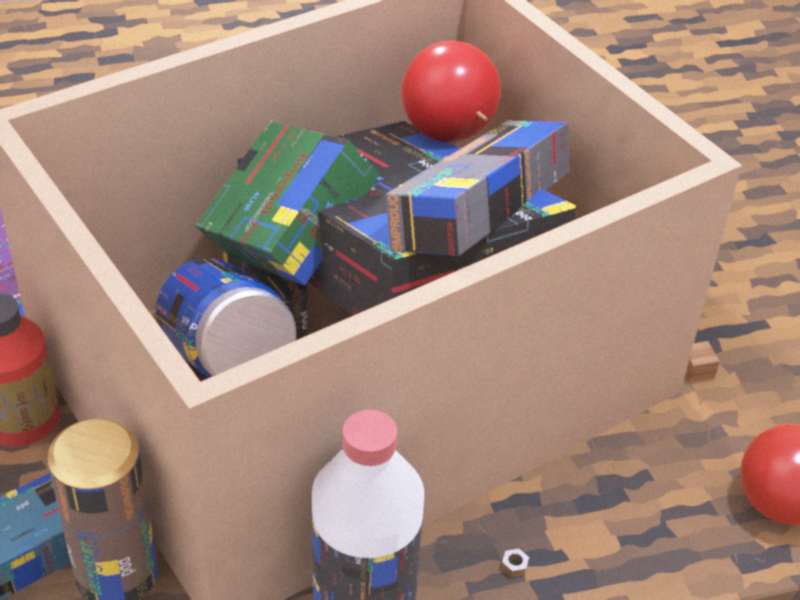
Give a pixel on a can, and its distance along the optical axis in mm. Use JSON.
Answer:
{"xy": [104, 510], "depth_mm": 791}

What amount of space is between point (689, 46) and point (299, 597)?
76.1 centimetres

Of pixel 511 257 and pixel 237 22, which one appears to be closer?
pixel 511 257

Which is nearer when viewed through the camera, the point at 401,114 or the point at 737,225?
the point at 401,114

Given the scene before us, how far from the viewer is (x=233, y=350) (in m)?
0.883

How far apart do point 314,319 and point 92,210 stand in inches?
7.82

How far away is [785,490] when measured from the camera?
0.896 meters

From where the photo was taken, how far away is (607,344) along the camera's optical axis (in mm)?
913

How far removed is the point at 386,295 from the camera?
851 mm

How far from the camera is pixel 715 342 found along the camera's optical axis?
1.062 m

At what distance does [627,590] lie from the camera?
891 mm

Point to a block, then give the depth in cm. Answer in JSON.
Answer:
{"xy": [702, 363], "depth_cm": 101.5}

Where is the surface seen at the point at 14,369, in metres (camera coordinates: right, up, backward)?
(-0.262, -0.047, -0.909)

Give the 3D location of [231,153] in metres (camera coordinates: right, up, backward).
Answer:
(-0.127, 0.110, -1.006)

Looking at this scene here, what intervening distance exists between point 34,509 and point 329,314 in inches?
11.48

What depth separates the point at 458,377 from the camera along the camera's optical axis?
0.832 m

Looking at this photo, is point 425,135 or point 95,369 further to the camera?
point 425,135

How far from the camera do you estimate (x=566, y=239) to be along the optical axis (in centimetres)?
81.0
